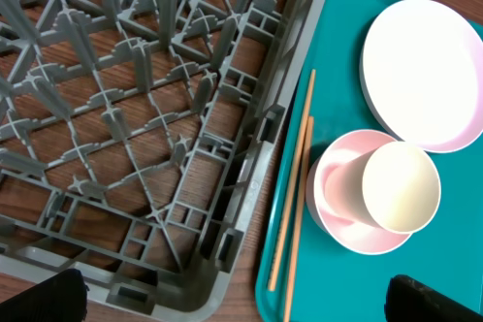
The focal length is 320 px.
Which side of the frame should the arm head for if it wants to avoid the round plate at pixel (427, 76): right or left? Return JSON. -> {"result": "left"}
If the photo were rotated a quarter turn clockwise, would the round plate at pixel (427, 76) end up nearer the bottom or top? Return JSON. -> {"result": "bottom"}
